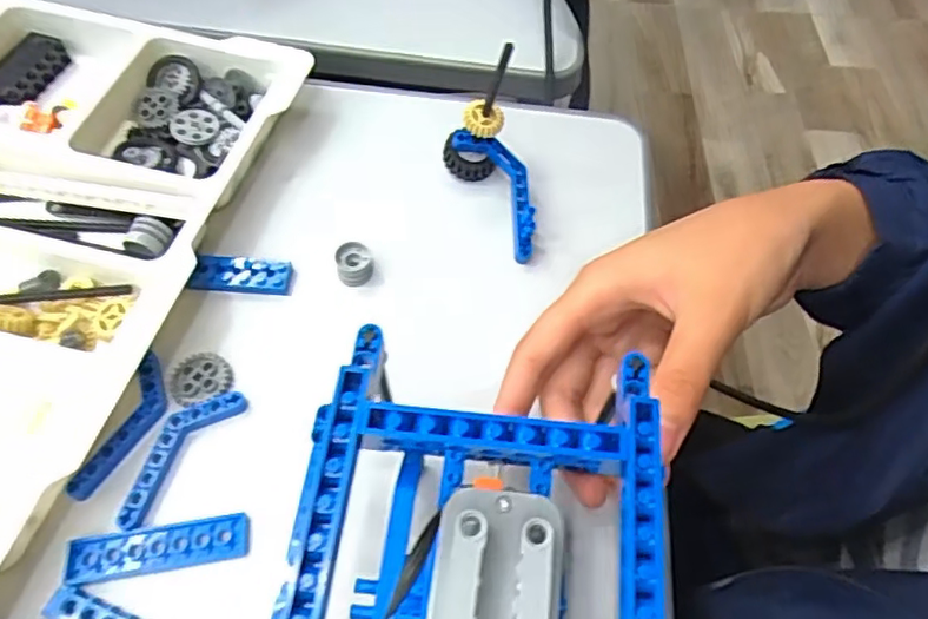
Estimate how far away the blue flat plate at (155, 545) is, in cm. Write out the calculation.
Edge pixels: (64, 564), (250, 535)
Real size ≈ 7.2 cm
Size in pixels = √((250 − 64)² + (564 − 535)²) = 188 px
Focal length ≈ 710 px
Depth = focal length × real size / size in pixels = 710 × 7.2 / 188 = 27.2 cm
